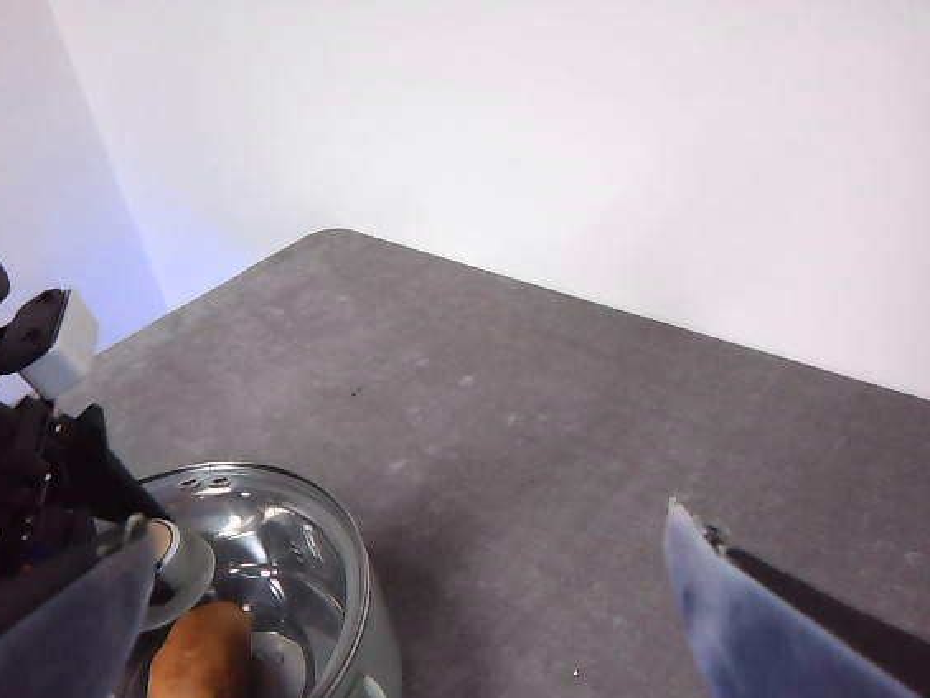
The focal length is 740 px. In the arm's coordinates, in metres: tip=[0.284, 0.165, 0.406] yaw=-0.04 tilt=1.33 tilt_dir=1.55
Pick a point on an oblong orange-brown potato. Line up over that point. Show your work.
Oblong orange-brown potato: pixel (197, 677)
Spot straight below the gripper: below the image
Error right in the image: about -0.146 m
Error up in the image: about 0.169 m
Image right, in the arm's axes = (cos(yaw), sin(yaw)) = (cos(-0.04), sin(-0.04)) = (0.999, -0.040)
Image up, in the arm's axes = (-sin(yaw), cos(yaw)) = (0.040, 0.999)
Move = error right * image right + error up * image up = -0.146 * (0.999, -0.040) + 0.169 * (0.040, 0.999) = (-0.139, 0.175) m
New position = tip + move = (0.284, 0.165) + (-0.139, 0.175) = (0.145, 0.340) m
Distance to move = sqrt((-0.139)^2 + 0.175^2) = 0.223 m
Lined up before the move (within 0.02 m)? 0.223 >= 0.02, so no
